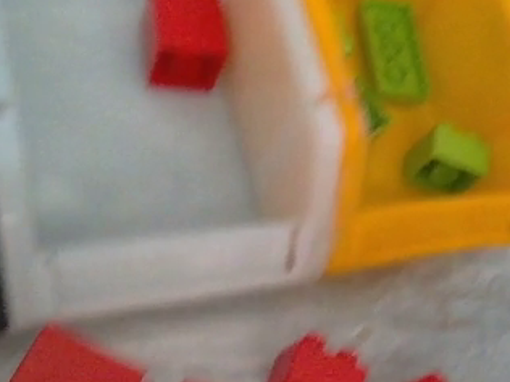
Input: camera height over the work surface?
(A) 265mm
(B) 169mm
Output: A
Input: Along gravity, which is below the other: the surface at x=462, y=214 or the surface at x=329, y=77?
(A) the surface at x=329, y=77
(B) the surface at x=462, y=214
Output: B
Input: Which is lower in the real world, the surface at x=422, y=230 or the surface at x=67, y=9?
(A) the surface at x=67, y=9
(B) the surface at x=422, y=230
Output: A
